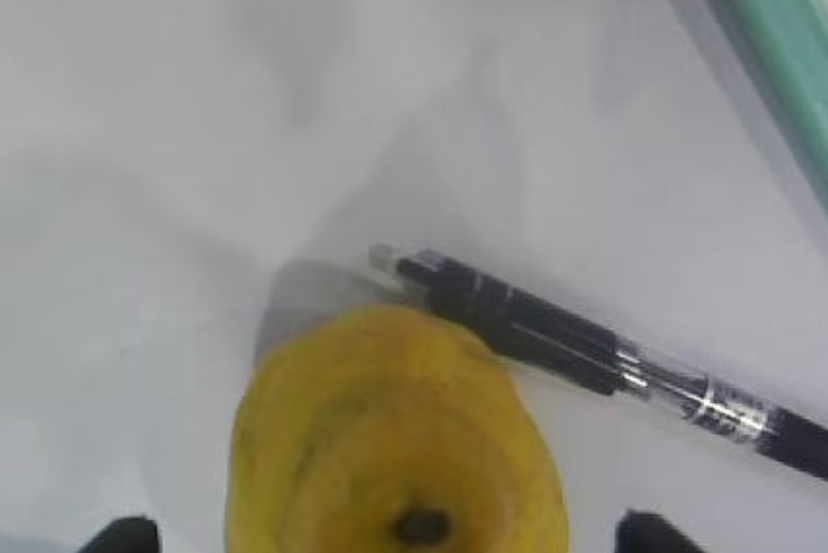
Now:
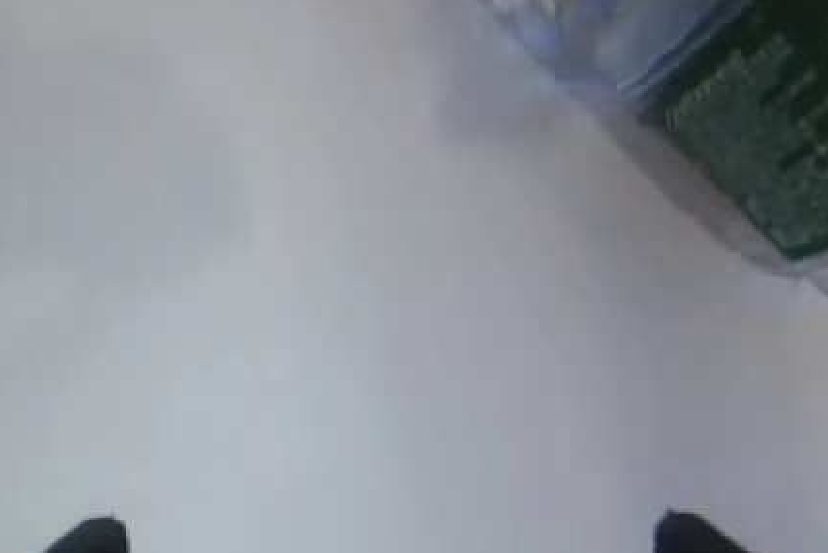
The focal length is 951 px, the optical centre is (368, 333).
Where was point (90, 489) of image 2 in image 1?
out of view
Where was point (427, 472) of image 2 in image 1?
out of view
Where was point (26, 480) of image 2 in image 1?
out of view
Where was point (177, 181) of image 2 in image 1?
out of view
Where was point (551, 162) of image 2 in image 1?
out of view
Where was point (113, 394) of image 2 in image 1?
out of view
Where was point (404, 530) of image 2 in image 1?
out of view
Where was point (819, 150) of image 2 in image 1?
out of view
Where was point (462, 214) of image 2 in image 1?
out of view
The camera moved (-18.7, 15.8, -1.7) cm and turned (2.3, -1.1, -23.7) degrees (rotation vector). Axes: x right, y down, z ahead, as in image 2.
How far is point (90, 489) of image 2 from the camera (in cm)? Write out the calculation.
Same point in image 1: out of view, so can't triangulate
Depth: about 27.0 cm
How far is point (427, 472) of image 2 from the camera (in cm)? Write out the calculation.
Same point in image 1: out of view, so can't triangulate
Depth: about 26.5 cm
